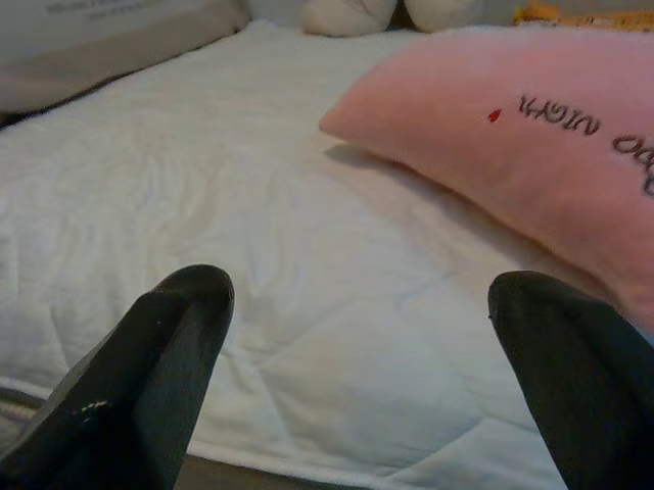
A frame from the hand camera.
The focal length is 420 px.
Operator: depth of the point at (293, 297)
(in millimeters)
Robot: About 322 millimeters.
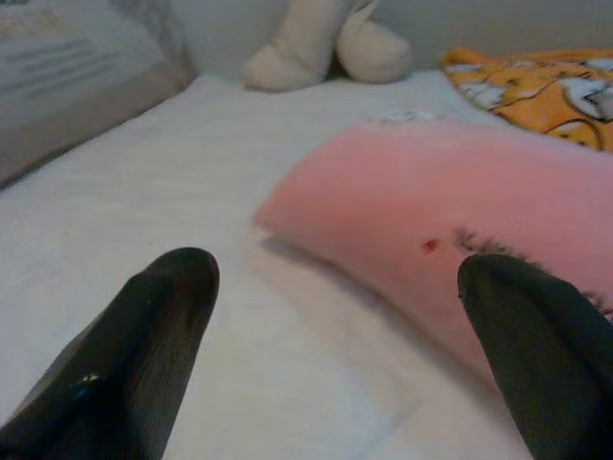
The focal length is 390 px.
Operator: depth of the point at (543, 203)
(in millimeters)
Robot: About 236 millimeters.
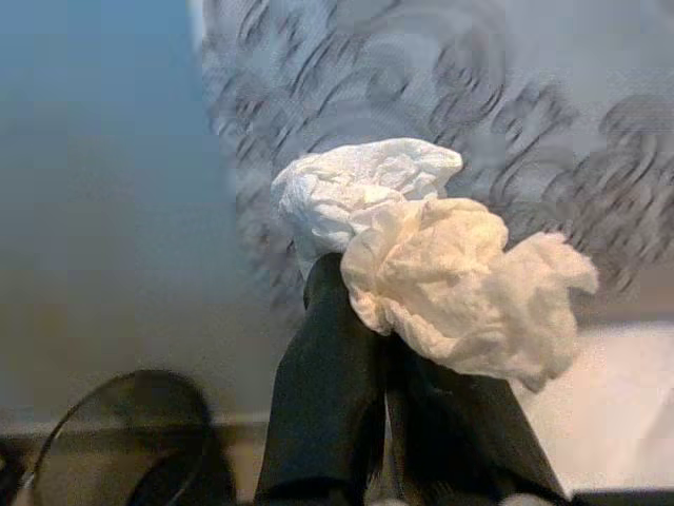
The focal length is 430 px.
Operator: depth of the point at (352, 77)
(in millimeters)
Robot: About 195 millimeters.
